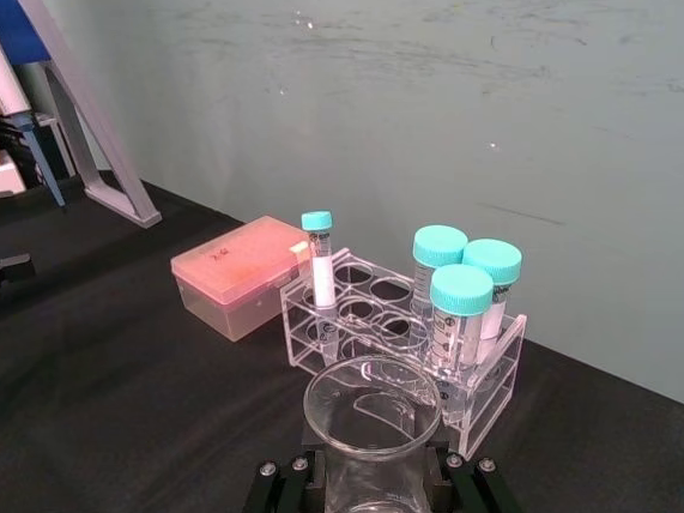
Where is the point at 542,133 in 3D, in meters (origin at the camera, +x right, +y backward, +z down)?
(0.249, -0.586, -0.153)

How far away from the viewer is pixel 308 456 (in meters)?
0.138

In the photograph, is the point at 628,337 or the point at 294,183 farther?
the point at 294,183

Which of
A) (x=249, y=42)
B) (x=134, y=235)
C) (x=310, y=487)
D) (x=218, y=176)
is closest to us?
(x=310, y=487)

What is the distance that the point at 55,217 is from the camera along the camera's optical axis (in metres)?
0.629

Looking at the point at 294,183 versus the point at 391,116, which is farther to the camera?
the point at 294,183

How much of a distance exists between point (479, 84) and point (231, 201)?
69.0 centimetres

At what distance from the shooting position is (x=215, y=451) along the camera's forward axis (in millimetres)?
319

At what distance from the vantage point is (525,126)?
1.954ft

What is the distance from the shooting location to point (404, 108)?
69.9 centimetres

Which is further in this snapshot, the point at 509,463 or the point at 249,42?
the point at 249,42

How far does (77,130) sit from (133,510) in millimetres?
536

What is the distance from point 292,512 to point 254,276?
29.3 cm

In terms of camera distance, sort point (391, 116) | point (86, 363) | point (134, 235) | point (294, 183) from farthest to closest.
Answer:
point (294, 183) > point (391, 116) > point (134, 235) > point (86, 363)

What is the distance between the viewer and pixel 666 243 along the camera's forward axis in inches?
21.63

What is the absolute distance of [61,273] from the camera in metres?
0.514

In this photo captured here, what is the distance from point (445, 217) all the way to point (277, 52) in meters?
0.409

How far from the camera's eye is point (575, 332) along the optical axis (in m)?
0.678

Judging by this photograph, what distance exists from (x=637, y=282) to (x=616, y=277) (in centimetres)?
2.4

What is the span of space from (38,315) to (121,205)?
0.219 m

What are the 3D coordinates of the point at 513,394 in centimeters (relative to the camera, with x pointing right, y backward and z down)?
(12.6, -34.5, 10.2)

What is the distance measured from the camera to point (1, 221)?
63.1 centimetres

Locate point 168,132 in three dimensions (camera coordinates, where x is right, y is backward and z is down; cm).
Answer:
(-43.8, -118.1, -31.3)
